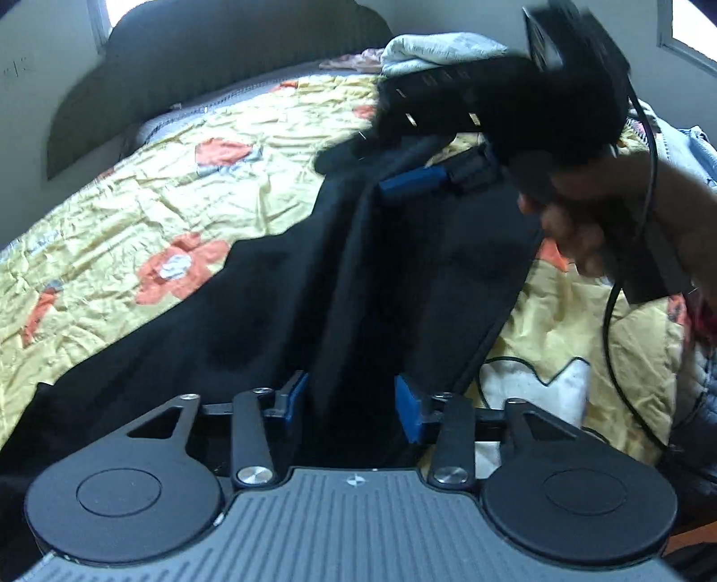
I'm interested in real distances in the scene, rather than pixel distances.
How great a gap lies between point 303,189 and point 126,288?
0.691ft

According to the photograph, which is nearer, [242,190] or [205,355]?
[205,355]

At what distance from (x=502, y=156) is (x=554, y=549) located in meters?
0.18

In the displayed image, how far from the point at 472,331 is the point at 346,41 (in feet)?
6.54

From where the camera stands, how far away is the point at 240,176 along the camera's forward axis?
1.277 ft

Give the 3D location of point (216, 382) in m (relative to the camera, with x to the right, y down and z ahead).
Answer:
(-0.083, 0.050, 0.185)

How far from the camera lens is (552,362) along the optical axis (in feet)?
0.57

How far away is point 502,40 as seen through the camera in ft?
4.29

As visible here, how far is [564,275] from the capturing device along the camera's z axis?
22.1cm

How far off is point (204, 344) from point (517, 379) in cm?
19.7

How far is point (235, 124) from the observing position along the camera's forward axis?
57.5 centimetres

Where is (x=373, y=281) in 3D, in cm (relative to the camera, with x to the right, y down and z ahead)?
(1.3, -1.2, 22.1)

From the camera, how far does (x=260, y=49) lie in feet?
3.99

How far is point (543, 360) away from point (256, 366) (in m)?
0.17

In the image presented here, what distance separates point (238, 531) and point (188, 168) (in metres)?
0.52

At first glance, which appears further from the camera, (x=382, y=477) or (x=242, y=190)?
(x=242, y=190)

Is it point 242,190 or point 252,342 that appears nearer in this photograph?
point 252,342

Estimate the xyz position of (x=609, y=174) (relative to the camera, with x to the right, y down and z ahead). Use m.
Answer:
(0.129, -0.063, 0.123)

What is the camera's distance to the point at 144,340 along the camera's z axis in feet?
0.68

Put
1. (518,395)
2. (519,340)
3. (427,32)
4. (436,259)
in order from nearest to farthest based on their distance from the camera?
(518,395), (519,340), (436,259), (427,32)

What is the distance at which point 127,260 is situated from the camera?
296mm

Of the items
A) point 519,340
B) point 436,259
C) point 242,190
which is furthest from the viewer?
point 242,190

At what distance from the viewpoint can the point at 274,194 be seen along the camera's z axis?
344 mm
